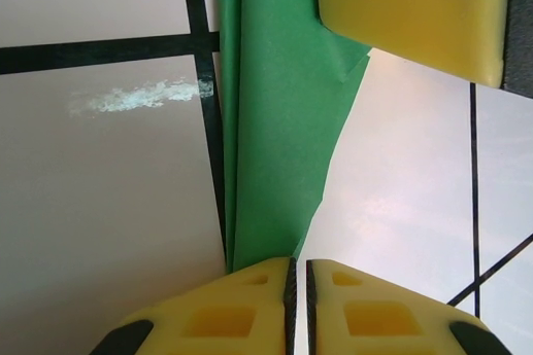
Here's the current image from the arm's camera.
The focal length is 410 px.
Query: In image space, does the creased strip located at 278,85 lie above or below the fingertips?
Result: Above.
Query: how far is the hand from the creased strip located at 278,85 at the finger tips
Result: Roughly 4 centimeters.
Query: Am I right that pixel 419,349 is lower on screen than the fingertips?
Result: Yes.
